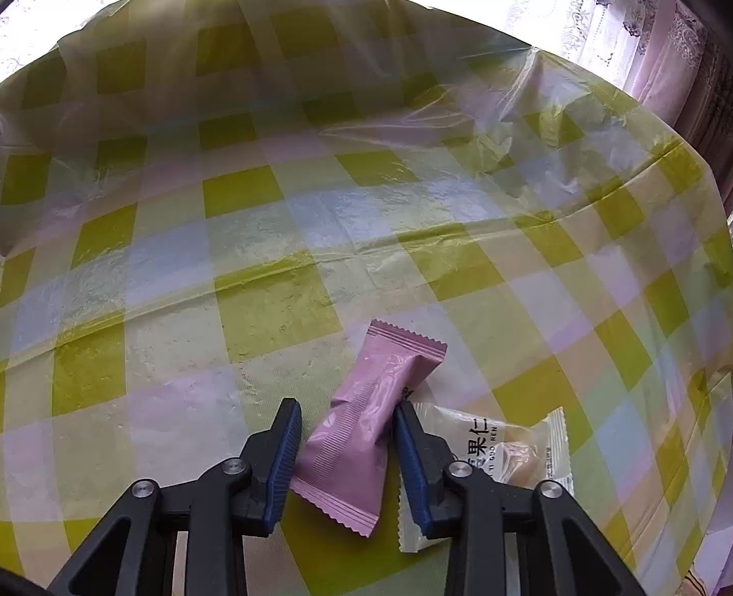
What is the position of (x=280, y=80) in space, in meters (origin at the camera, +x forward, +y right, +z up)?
(0.259, -0.084, 0.229)

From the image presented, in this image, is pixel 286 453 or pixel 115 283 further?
pixel 115 283

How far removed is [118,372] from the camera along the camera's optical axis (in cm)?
11.7

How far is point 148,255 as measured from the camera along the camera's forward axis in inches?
6.38

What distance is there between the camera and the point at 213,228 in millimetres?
181

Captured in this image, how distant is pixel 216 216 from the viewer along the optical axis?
0.618 feet

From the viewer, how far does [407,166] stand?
10.03 inches

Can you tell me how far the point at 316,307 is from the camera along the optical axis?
156 millimetres

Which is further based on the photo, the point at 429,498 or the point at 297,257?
the point at 297,257

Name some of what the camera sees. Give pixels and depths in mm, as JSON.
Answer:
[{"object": "pink snack packet", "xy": [366, 430], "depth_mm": 103}]

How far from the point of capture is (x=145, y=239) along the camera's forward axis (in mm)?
170

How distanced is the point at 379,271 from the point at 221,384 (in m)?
0.103

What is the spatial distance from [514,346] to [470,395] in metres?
0.044

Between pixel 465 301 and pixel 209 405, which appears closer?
pixel 209 405

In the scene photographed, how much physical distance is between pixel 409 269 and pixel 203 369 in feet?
0.405

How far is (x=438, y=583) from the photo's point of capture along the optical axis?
8.5 cm

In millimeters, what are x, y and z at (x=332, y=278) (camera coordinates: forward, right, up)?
(168, -18, 11)

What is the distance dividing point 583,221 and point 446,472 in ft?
0.924
